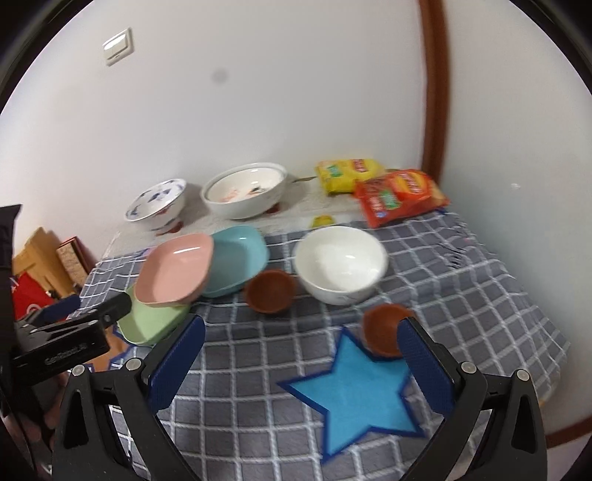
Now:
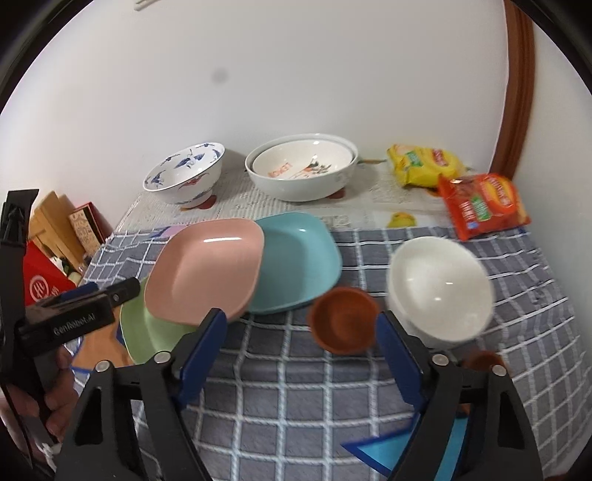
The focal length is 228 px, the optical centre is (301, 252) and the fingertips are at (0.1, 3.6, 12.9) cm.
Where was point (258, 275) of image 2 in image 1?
[207, 266]
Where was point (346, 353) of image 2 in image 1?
[275, 315]
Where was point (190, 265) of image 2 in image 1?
[165, 270]
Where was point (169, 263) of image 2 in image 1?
[150, 272]
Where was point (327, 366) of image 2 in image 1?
[261, 324]
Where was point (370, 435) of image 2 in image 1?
[298, 375]
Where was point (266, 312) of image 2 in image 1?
[215, 293]
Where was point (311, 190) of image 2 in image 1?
[250, 208]
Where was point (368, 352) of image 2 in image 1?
[291, 314]
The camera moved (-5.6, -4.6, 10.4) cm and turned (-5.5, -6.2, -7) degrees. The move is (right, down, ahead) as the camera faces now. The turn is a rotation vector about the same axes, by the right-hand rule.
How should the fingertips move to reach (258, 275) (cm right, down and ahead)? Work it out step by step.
In image 1: (207, 266)
Lens distortion: small
With the camera's turn undone = (207, 266) rotated by (5.5, 6.2, 7) degrees = (235, 234)
Parallax in y = 234 − 275 = -41 px
Pixels from centre = 234 − 252 = -18 px
Depth = (focal length × move down − pixels from centre × move ahead) ÷ parallax = (228 × (-4.6) − (-18) × 10.4) ÷ (-41) = (-1048.8 − (-187.2)) ÷ (-41) = -861.6 ÷ (-41) = 21.0 cm
Right of the camera = (x − centre x) × depth ÷ focal length = (258 − 301) × 21.0 ÷ 228 = -4.0 cm
Down from the camera = (y − centre y) × depth ÷ focal length = (275 − 252) × 21.0 ÷ 228 = 2.1 cm
Offset = (right, down, depth) − fingertips = (-4.0, 2.1, 21.0) − (0.1, 3.6, 12.9) = (-4.1, -1.5, 8.1) cm
Is that point where the fingertips would close? no
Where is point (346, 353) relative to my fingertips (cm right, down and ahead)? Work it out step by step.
In image 1: (275, 315)
Lens distortion: too large to triangulate
Estimated depth ≈ 18.9 cm
Right of the camera ≈ 4.1 cm
Down from the camera ≈ 9.2 cm
Offset = (right, down, depth) − fingertips = (4.1, 9.2, 18.9) − (0.1, 3.6, 12.9) = (4.0, 5.6, 6.0) cm
Is that point where the fingertips would close? no
